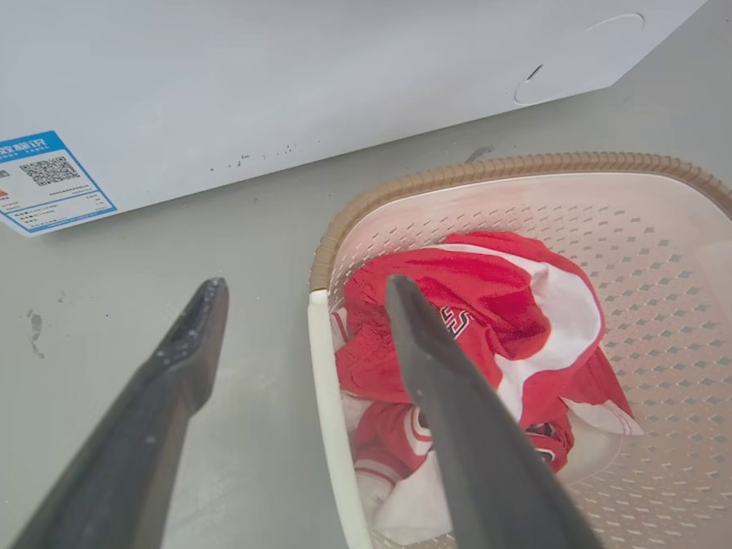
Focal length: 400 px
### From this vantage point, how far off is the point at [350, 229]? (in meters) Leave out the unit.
0.226

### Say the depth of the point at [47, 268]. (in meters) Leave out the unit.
0.323

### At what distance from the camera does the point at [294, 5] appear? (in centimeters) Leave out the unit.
20.2

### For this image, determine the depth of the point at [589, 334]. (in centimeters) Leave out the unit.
26.6

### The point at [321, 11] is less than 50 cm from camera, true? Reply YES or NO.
YES.

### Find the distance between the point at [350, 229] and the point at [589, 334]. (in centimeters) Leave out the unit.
16.6

